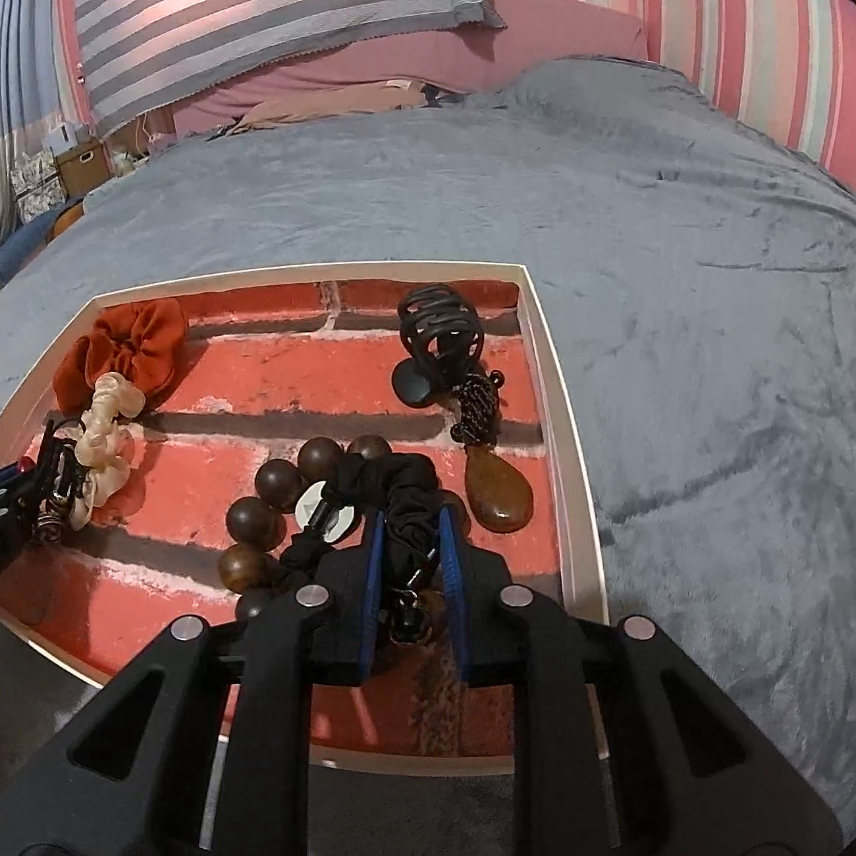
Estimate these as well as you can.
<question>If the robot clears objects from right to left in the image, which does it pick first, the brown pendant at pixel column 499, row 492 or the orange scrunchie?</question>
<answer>the brown pendant</answer>
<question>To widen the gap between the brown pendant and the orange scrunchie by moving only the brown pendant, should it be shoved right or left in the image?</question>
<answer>right</answer>
